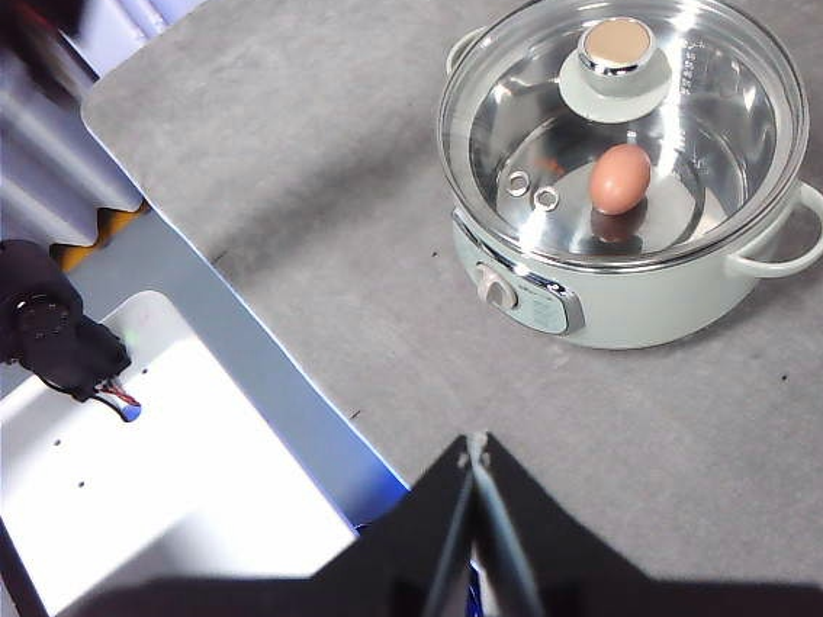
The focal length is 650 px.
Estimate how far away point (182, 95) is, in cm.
72.8
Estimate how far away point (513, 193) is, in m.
0.535
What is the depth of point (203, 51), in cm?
75.4
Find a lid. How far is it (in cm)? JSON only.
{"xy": [624, 116], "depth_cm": 40.5}
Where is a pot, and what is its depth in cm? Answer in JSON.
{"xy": [624, 289], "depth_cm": 40.9}
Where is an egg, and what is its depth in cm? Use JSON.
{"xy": [623, 176], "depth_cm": 48.2}
